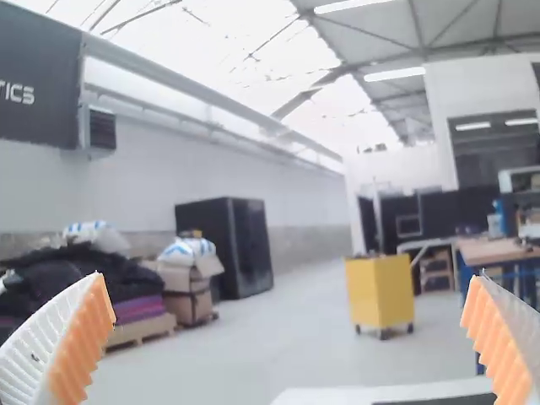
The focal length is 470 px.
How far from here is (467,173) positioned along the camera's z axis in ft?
15.870

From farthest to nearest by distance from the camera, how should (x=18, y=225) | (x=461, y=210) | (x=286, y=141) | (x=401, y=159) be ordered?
1. (x=286, y=141)
2. (x=401, y=159)
3. (x=461, y=210)
4. (x=18, y=225)

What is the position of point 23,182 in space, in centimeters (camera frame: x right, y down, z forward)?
(-177.2, -18.7, 259.5)

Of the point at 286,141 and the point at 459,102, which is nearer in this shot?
the point at 459,102

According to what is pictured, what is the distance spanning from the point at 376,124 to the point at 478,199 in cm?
313.8

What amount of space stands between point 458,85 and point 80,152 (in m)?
4.042

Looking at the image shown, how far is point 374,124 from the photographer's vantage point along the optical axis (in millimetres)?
7225

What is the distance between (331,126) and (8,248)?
5571 millimetres

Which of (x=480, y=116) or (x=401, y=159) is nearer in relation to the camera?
(x=480, y=116)

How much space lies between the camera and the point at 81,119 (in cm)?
312.0

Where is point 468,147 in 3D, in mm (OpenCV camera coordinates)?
(1989, -713, 4840)

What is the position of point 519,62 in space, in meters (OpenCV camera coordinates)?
(2.670, -1.741, 4.558)

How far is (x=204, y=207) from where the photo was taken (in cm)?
457.4

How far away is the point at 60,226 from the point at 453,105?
4225 mm

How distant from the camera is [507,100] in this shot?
4632 millimetres

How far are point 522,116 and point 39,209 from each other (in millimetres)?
4818

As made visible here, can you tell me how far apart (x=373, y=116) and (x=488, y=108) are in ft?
8.614

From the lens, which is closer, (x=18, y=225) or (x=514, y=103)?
(x=18, y=225)

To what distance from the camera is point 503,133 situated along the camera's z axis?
15.298 ft

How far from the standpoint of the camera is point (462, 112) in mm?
4863

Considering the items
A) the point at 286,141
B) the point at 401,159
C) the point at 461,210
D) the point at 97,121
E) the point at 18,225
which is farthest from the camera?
the point at 286,141

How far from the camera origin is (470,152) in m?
4.827

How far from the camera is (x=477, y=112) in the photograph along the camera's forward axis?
188.62 inches
